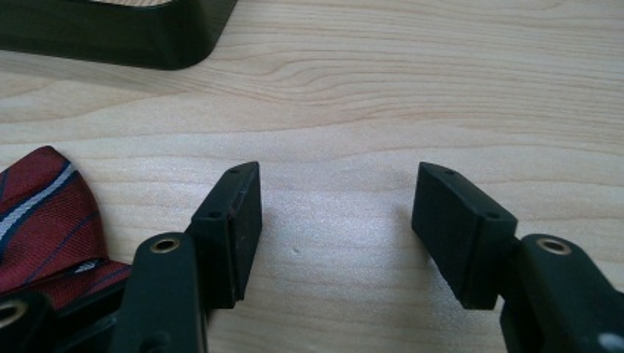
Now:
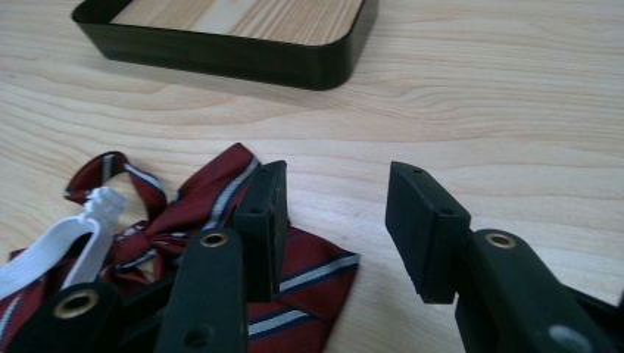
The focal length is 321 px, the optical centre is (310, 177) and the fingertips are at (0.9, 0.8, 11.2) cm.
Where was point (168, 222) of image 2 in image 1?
out of view
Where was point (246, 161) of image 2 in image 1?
[57, 170]
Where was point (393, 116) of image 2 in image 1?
[262, 99]
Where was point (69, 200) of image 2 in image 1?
out of view
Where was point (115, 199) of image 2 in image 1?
out of view
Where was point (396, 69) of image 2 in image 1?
[269, 41]
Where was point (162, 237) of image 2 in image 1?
out of view
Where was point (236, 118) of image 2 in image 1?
[52, 111]
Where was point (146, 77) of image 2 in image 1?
out of view
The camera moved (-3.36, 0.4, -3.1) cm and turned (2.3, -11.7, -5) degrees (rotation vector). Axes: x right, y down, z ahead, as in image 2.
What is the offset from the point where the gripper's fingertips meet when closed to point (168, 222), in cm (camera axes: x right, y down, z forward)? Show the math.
Match in image 1: out of view, so can't triangulate
Estimated depth ≈ 13.5 cm
Right of the camera = (x - centre x) × depth / focal length = (168 - 310) × 13.5 / 321 = -6.0 cm
Down from the camera = (y - centre y) × depth / focal length = (222 - 177) × 13.5 / 321 = 1.9 cm
From the fingertips = (right, down, depth) - fingertips = (-6.0, 1.9, 13.5) - (0.9, 0.8, 11.2) = (-6.9, 1.1, 2.3) cm
Would closing now pinch that exact spot? no
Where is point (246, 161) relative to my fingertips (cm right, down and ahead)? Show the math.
Match in image 1: (57, 170)
Lens distortion: small
Without the rotation = (57, 170) rotated by (-2.3, 11.7, 5) degrees = (151, 166)
Shift in x = 151 - 246 = -95 px
Pixels from centre = 151 - 310 = -159 px
Depth = (focal length × move right - pixels from centre × move ahead) / shift = (321 × (-3.36) - (-159) × (-3.1)) / (-95) = (-1078.56 - 492.9) / (-95) = -1571.46 / (-95) = 16.5 cm
Right of the camera = (x - centre x) × depth / focal length = (246 - 310) × 16.5 / 321 = -3.3 cm
Down from the camera = (y - centre y) × depth / focal length = (161 - 177) × 16.5 / 321 = -0.8 cm
From the fingertips = (right, down, depth) - fingertips = (-3.3, -0.8, 16.5) - (0.9, 0.8, 11.2) = (-4.2, -1.6, 5.3) cm
Would closing now pinch that exact spot? no
